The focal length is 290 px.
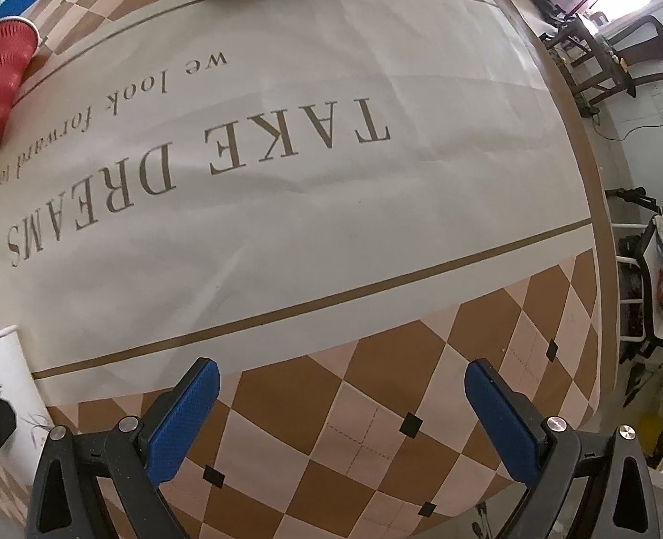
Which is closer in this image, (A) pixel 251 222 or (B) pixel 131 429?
(B) pixel 131 429

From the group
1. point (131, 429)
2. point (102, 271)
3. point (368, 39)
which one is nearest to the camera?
point (131, 429)

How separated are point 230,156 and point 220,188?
1.7cm

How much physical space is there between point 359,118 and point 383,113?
0.015 meters

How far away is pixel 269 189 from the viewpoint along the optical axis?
0.137 m

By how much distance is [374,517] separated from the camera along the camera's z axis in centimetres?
14.5

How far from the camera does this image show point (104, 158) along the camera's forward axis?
123mm

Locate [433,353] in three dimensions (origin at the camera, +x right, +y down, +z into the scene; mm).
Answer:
(56, 46, 150)

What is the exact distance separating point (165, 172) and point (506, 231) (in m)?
0.197

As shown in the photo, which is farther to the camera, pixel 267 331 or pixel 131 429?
pixel 267 331

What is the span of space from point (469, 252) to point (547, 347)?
0.101 m

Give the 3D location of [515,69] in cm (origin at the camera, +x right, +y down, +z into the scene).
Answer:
(14.8, -16.6, 16.3)

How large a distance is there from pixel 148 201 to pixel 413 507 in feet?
0.826

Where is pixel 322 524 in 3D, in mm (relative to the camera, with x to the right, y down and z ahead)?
(-8, 168, 140)

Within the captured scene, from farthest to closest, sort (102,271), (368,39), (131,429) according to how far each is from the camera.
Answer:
(368,39) > (102,271) > (131,429)

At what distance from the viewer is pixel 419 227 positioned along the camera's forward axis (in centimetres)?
14.8

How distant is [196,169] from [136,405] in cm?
13.3

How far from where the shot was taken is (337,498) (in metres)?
0.141

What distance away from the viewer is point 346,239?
5.62 inches

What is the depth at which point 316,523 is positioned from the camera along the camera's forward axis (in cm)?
13.9

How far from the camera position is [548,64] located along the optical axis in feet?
0.562

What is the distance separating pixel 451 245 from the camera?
0.495 feet

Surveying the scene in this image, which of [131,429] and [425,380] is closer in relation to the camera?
[131,429]
